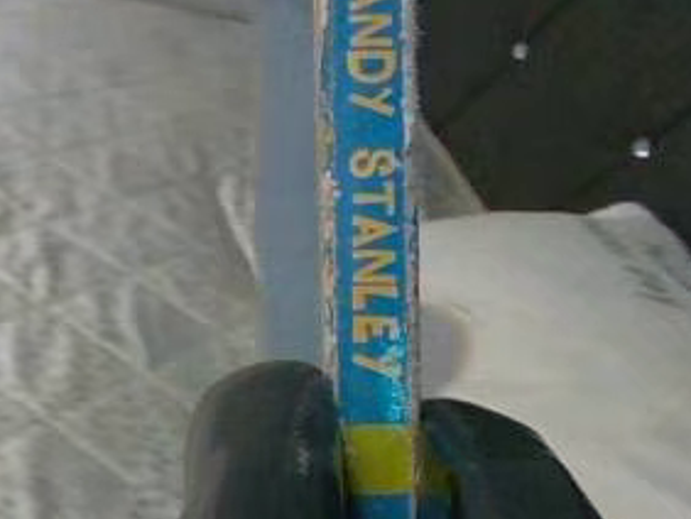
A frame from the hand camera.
(1) Need depth of the spot at (346, 388) from the camera.
a: 0.132 meters b: 0.088 meters
Solution: b: 0.088 meters
(2) Check if the book near (368, 339) is closer to camera than the spot at (55, 285).
a: No b: Yes
Solution: b: Yes
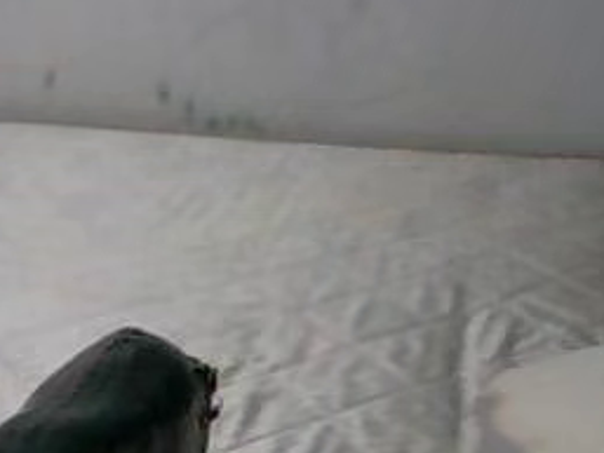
(3) Need depth of the spot at (264, 259) from the camera.
a: 0.317 meters b: 1.141 meters c: 0.167 meters d: 0.602 meters
Solution: b: 1.141 meters
(4) Check if the spot at (450, 325) is closer to camera than the spot at (309, 252).
a: Yes b: No
Solution: a: Yes
